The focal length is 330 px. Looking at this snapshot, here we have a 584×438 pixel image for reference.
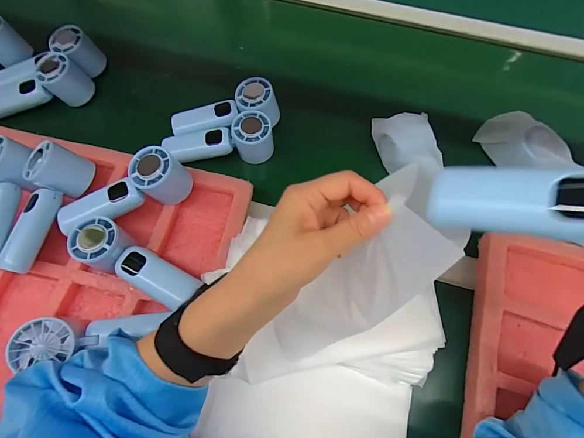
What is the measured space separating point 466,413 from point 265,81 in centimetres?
46.6

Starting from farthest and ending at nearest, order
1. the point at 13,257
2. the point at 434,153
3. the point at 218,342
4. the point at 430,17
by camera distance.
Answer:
the point at 430,17, the point at 434,153, the point at 13,257, the point at 218,342

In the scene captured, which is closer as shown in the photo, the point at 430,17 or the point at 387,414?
the point at 387,414

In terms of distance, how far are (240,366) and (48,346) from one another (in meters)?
0.183

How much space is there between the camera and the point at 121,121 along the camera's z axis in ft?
1.918

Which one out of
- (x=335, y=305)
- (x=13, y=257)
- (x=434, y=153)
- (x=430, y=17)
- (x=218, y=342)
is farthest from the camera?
(x=430, y=17)

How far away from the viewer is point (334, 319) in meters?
0.306

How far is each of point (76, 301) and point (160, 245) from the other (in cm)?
11.1

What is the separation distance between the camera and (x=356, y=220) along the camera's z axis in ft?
0.769

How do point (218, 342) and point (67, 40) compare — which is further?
point (67, 40)

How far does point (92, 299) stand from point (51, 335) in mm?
74

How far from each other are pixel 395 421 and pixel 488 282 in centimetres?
19.0

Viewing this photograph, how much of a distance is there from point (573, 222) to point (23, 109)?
628mm

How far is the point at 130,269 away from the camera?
355 millimetres

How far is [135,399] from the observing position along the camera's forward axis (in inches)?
9.83

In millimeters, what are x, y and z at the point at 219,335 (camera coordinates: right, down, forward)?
(-54, 86, 240)

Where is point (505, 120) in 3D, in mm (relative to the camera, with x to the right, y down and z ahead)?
(294, -135, 448)

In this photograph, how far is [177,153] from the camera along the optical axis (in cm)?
40.1

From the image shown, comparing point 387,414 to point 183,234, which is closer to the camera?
point 387,414

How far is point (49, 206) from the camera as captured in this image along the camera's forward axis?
37.0 cm

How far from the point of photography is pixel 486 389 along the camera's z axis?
343 millimetres

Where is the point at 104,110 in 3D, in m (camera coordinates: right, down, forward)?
(-0.320, -0.185, 0.557)

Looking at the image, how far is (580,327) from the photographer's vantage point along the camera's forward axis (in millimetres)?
275
